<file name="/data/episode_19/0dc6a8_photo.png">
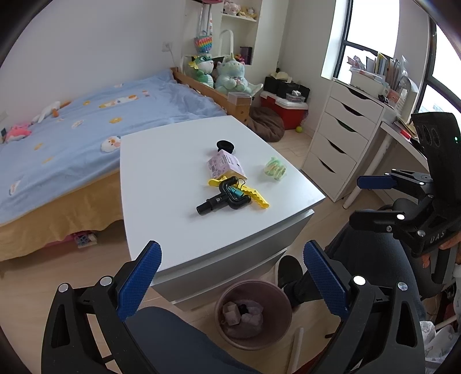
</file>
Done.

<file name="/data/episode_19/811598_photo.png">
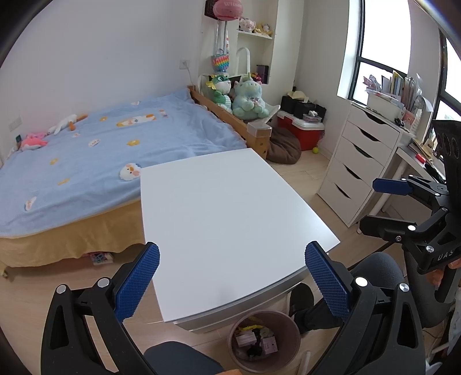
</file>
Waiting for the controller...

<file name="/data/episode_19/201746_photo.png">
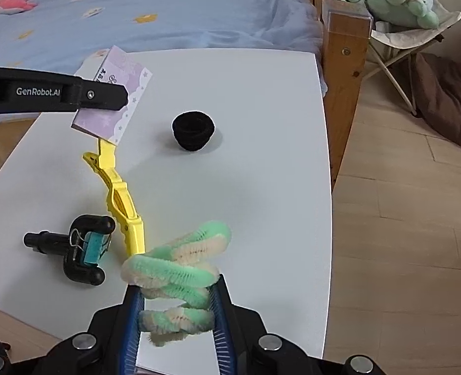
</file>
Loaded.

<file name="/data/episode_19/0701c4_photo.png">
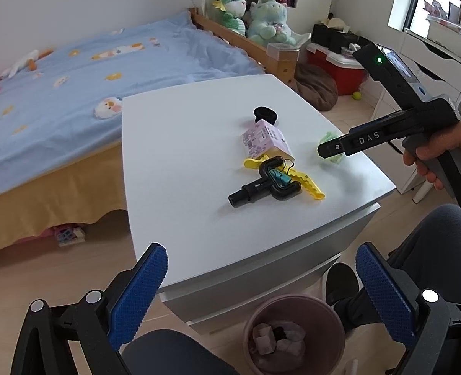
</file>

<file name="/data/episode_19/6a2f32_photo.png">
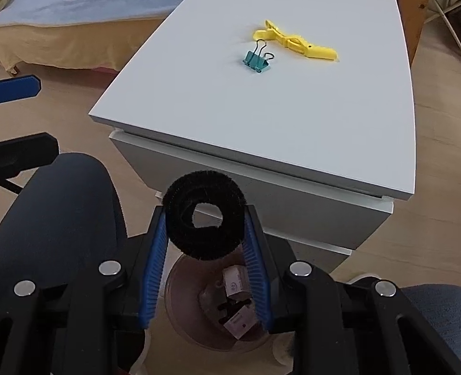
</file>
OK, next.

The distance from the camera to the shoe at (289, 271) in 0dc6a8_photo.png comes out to 64.4 cm.
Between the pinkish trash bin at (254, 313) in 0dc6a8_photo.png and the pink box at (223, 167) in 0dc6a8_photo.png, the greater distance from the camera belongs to the pinkish trash bin.
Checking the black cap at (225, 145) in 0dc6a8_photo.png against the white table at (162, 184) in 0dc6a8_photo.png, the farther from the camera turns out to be the black cap.
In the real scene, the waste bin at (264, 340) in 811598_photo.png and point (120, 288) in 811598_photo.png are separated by 63.1 cm, point to point.
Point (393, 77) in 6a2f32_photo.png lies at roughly 25.7 cm from the camera.
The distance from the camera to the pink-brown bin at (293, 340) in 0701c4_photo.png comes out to 51.7 cm.
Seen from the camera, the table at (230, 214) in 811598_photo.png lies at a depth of 34.7 cm.
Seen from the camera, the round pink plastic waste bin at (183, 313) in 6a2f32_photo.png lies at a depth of 50.0 cm.
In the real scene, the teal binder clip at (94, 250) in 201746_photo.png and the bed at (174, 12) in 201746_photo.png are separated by 75.9 cm, point to point.
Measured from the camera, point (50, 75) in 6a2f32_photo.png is 119.1 cm away.
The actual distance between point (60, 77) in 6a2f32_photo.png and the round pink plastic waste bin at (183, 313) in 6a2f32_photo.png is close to 125.7 cm.
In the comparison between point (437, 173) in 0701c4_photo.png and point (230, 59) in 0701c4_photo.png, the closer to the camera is point (437, 173) in 0701c4_photo.png.
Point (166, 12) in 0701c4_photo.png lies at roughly 116.0 cm from the camera.
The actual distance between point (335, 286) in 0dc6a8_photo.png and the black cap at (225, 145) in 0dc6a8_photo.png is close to 33.9 cm.
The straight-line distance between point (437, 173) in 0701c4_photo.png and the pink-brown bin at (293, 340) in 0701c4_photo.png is 54.5 cm.
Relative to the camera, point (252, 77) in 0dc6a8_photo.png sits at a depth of 144.6 cm.
